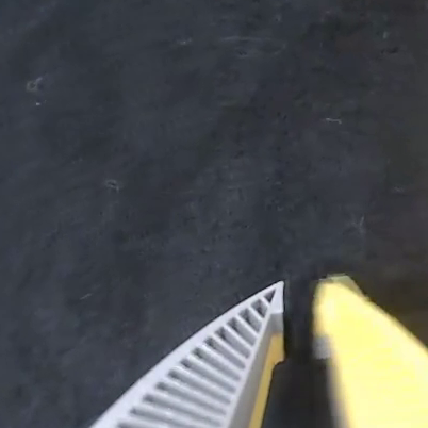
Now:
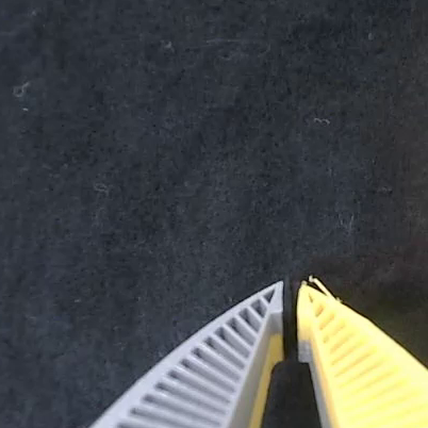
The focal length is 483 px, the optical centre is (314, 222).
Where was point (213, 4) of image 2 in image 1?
[228, 2]
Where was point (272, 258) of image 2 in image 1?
[283, 256]
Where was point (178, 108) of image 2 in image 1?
[191, 104]
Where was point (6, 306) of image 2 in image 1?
[14, 300]
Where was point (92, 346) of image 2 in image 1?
[100, 342]
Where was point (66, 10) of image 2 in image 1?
[80, 4]
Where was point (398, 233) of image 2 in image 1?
[410, 234]
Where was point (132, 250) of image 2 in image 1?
[143, 247]
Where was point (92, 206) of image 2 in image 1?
[103, 201]
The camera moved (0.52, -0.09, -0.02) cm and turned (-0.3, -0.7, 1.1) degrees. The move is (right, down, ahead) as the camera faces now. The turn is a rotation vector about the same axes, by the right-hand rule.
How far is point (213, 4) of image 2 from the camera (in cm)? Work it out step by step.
Match in image 1: (228, 2)
Lens distortion: small
Without the rotation = (228, 2) rotated by (0.3, 0.7, -1.1) degrees = (230, 1)
Parallax in x = 230 - 213 = 17 px
Pixels from centre = 230 - 314 = -84 px
Depth = (focal length · move right - pixels from centre · move ahead) / parallax = (483 · 0.52 - (-84) · (-0.02)) / 17 = (251.16 - 1.68) / 17 = 249.48 / 17 = 14.7 cm
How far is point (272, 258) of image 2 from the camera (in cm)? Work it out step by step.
Match in image 1: (283, 256)
Lens distortion: small
Without the rotation = (283, 256) rotated by (0.3, 0.7, -1.1) degrees = (290, 254)
Parallax in x = 290 - 272 = 18 px
Pixels from centre = 290 - 314 = -24 px
Depth = (focal length · move right - pixels from centre · move ahead) / parallax = (483 · 0.52 - (-24) · (-0.02)) / 18 = (251.16 - 0.48) / 18 = 250.68 / 18 = 13.9 cm
